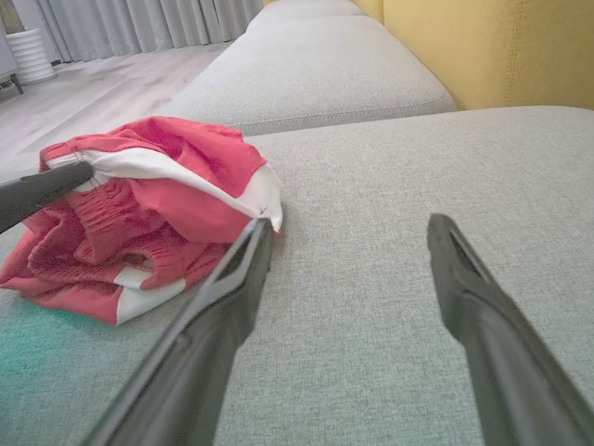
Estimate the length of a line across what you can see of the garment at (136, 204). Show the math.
Actual size ≈ 17.4 cm
Edge pixels: (5, 288), (241, 138)
Size in the image = √((241 − 5)² + (288 − 138)²) = 280 px
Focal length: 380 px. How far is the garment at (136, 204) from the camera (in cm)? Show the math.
Depth = focal length × actual size ÷ size in the image = 380 × 17.4 ÷ 280 = 23.6 cm
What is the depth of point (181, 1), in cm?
328.5
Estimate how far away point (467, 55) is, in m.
0.693
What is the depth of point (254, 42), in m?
1.097
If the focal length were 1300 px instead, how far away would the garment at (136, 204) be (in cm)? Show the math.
Depth = focal length × actual size ÷ size in the image = 1300 × 17.4 ÷ 280 = 80.8 cm
